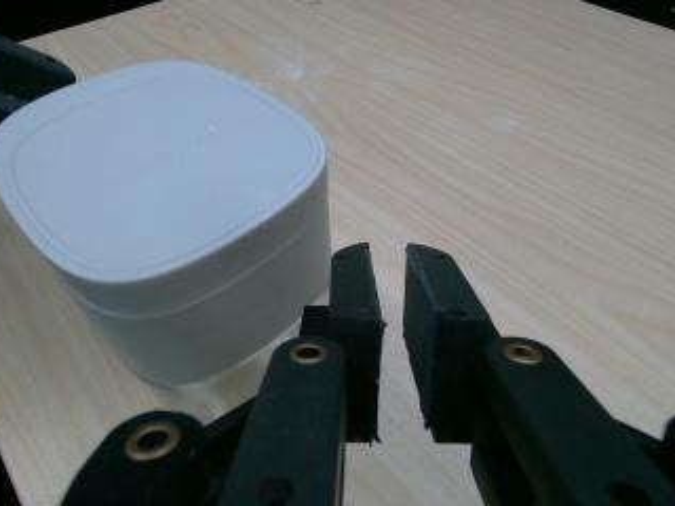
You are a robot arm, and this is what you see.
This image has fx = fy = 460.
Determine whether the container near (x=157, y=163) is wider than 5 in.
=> Nope
